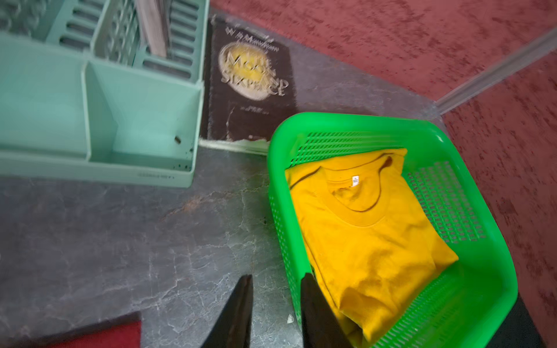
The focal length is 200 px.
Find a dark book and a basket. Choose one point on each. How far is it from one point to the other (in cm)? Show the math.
Dark book: at (252, 92), depth ≈ 30.3 cm
Basket: at (457, 313), depth ≈ 24.0 cm
Gap across the image ≈ 38.2 cm
Depth gap = 30.3 - 24.0 = 6.3 cm
Straight-line distance = √(gap across the image² + depth gap²) = √(38.2² + 6.3²) = 38.7 cm
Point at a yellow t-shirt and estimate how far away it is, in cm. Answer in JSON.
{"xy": [378, 251], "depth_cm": 29.5}
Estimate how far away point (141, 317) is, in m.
0.176
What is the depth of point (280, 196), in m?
0.172
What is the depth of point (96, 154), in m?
0.176
